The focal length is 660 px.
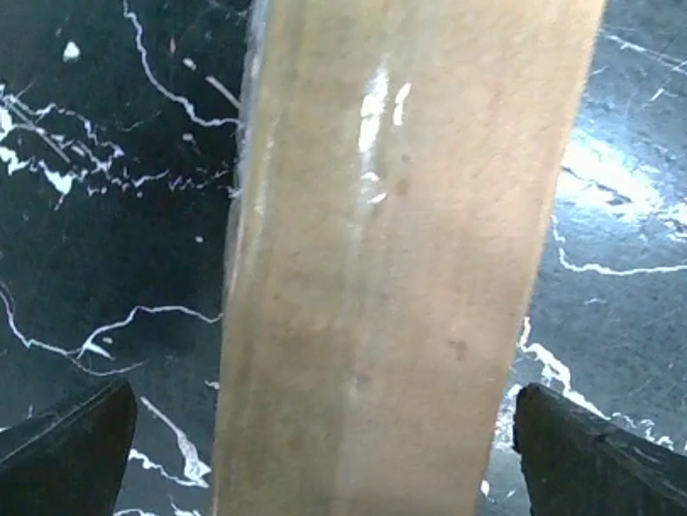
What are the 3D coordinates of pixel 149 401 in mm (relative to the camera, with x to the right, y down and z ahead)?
(-63, 46, 208)

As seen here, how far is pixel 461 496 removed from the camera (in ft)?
0.380

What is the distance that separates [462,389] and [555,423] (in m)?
0.025

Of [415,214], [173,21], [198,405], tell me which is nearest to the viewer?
[415,214]

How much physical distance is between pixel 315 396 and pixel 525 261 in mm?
41

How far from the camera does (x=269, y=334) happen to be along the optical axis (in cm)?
10.8

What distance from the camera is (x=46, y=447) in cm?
10.2

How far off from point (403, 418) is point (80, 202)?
0.131 meters

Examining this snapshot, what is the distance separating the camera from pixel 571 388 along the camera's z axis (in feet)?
0.690

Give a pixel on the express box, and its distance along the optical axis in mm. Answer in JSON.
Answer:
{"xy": [395, 290], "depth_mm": 108}

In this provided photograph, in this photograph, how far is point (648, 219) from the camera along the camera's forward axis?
0.202 meters

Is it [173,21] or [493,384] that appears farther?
[173,21]

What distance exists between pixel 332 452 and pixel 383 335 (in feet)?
0.075

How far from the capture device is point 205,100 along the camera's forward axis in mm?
193

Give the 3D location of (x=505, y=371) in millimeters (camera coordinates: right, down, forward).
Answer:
(28, 19, 112)

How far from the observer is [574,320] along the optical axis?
0.678ft

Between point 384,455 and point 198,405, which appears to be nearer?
point 384,455

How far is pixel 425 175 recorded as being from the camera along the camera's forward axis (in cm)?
10.4
